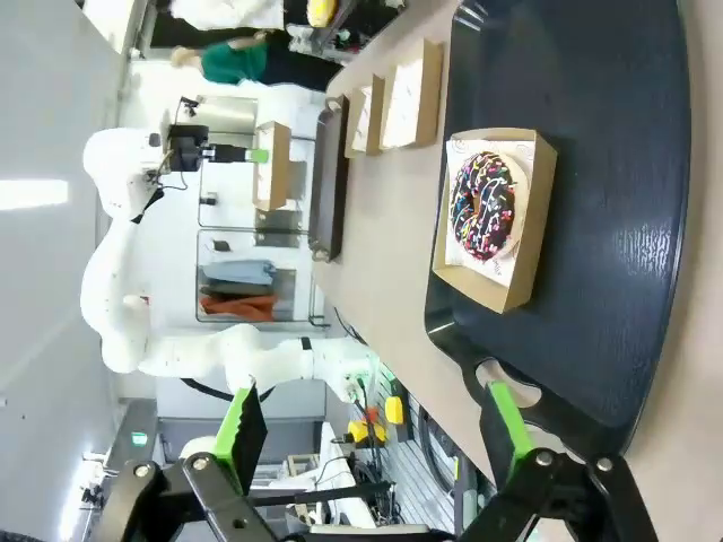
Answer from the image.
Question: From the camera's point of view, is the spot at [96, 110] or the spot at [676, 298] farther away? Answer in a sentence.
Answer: Measured from the camera, the farther of the spot at [676, 298] and the spot at [96, 110] is the spot at [96, 110].

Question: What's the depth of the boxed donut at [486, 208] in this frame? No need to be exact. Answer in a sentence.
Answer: The z-distance from the camera to the boxed donut at [486, 208] is 32 cm.

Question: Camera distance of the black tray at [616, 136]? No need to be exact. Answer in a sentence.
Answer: The black tray at [616, 136] is at a depth of 23 cm.

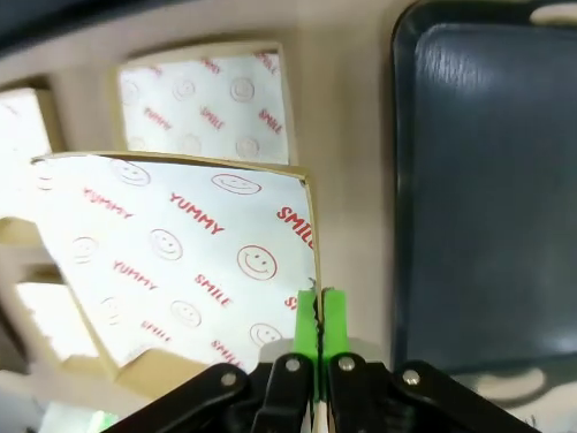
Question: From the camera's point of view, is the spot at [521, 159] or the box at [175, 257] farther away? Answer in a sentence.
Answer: Measured from the camera, the farther of the box at [175, 257] and the spot at [521, 159] is the spot at [521, 159].

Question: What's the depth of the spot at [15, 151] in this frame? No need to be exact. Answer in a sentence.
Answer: The z-distance from the camera to the spot at [15, 151] is 33 cm.

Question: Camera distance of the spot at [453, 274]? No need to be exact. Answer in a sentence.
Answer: The spot at [453, 274] is at a depth of 34 cm.

